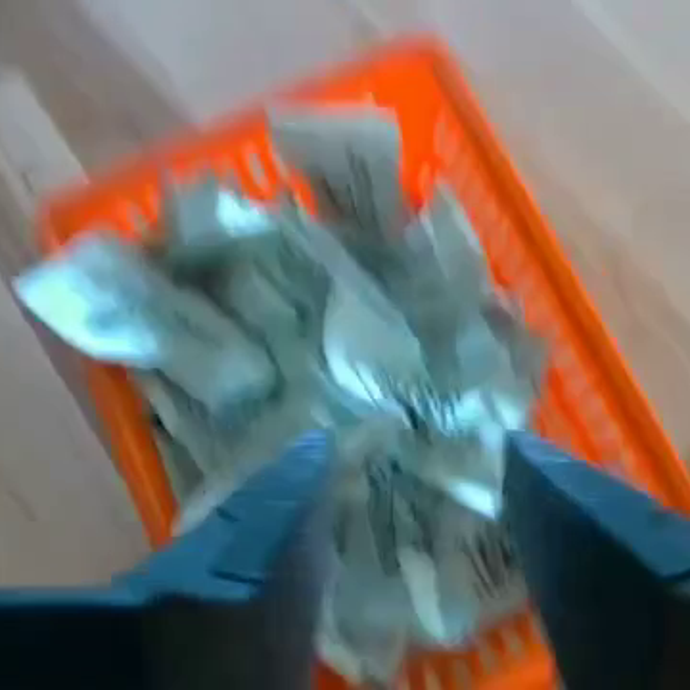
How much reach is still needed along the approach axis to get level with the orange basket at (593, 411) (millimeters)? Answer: 42
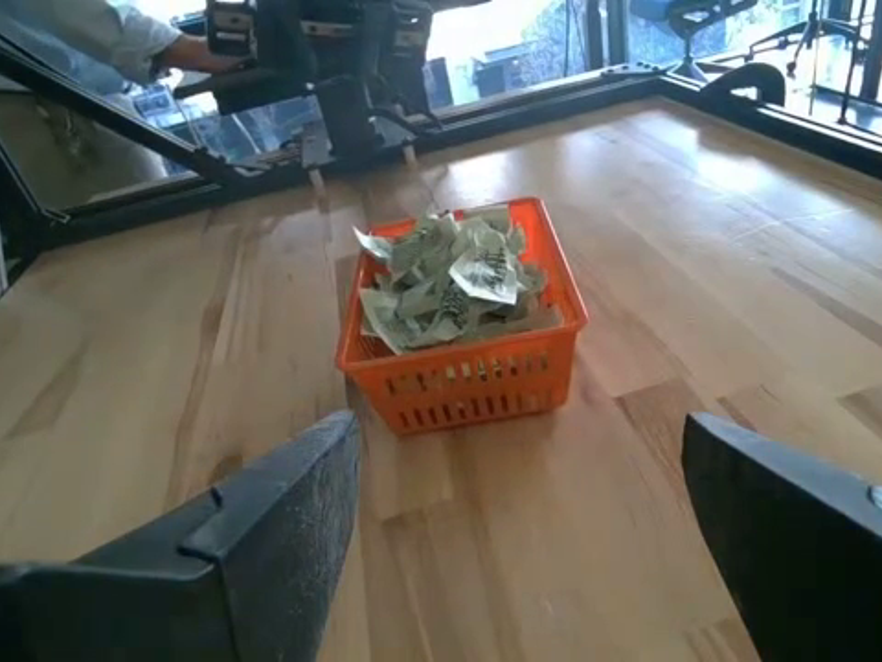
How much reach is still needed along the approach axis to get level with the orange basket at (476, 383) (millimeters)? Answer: 159
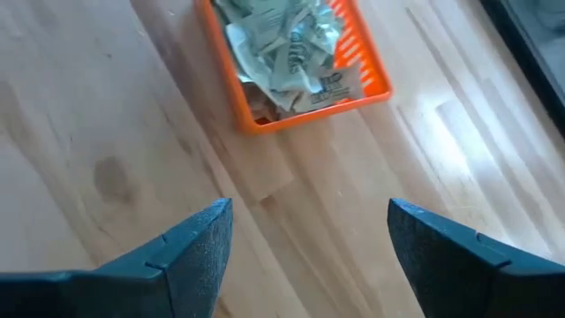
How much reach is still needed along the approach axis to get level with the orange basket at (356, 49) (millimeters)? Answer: 132
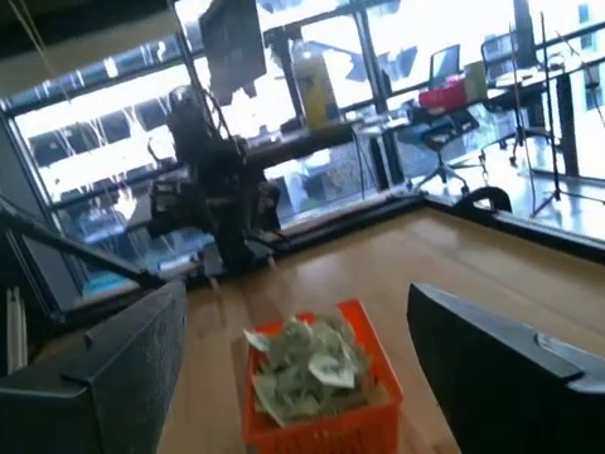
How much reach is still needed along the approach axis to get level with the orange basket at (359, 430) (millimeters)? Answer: 118
